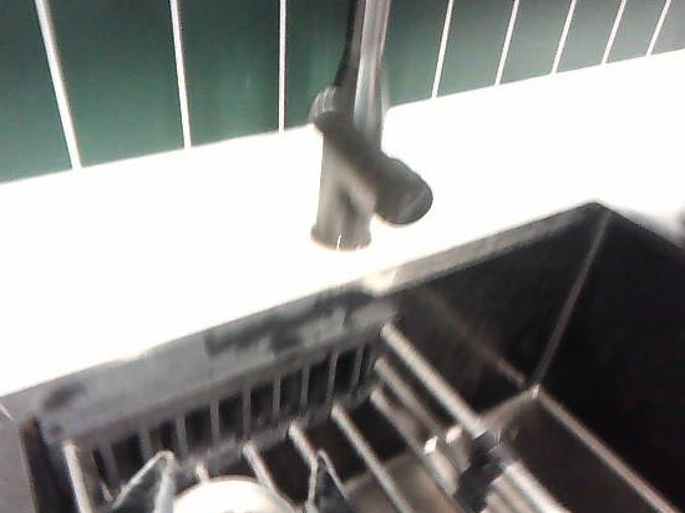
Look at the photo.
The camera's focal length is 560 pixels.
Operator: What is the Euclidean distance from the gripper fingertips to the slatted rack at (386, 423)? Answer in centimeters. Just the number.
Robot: 30.3
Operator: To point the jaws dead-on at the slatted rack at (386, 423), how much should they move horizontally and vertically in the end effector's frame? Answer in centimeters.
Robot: right: 6.7 and down: 20.6
